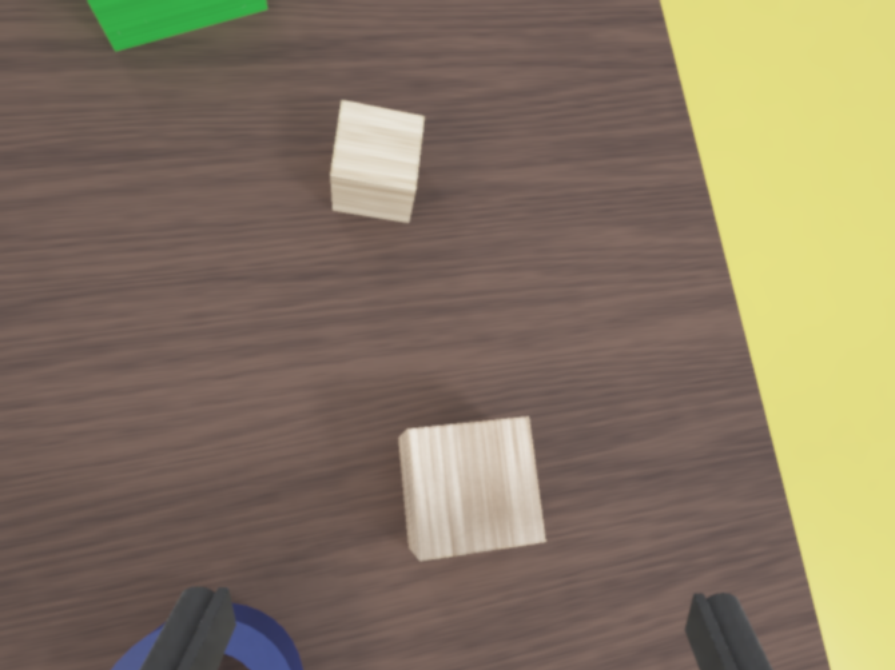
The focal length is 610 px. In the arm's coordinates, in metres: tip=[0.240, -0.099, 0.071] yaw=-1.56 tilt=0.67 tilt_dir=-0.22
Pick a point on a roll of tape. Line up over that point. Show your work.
Roll of tape: pixel (247, 645)
Where the gripper would land, going straight down: (425, 565)
Error right in the image ≈ -0.046 m
Error up in the image ≈ -0.016 m
Image right, in the arm's axes = (cos(yaw), sin(yaw)) = (cos(-1.56), sin(-1.56)) = (0.011, -1.000)
Image up, in the arm's axes = (-sin(yaw), cos(yaw)) = (1.000, 0.011)
Move = error right * image right + error up * image up = -0.046 * (0.011, -1.000) + (-0.016) * (1.000, 0.011) = (-0.017, 0.046) m
Goal = tip + move = (0.240, -0.099) + (-0.017, 0.046) = (0.223, -0.053) m
Length of the move = sqrt((-0.017)^2 + 0.046^2) = 0.049 m
Lined up already (within 0.02 m)? 0.049 >= 0.02, so no
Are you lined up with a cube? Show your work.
Cube: pixel (470, 487)
Where the gripper would land, going straight down: (425, 565)
Error right in the image ≈ 0.007 m
Error up in the image ≈ 0.024 m
Image right, in the arm's axes = (cos(yaw), sin(yaw)) = (cos(-1.56), sin(-1.56)) = (0.011, -1.000)
Image up, in the arm's axes = (-sin(yaw), cos(yaw)) = (1.000, 0.011)
Move = error right * image right + error up * image up = 0.007 * (0.011, -1.000) + 0.024 * (1.000, 0.011) = (0.024, -0.007) m
Goal = tip + move = (0.240, -0.099) + (0.024, -0.007) = (0.264, -0.106) m
Length of the move = sqrt(0.024^2 + (-0.007)^2) = 0.025 m
Lined up (within 0.02 m)? 0.025 >= 0.02, so no
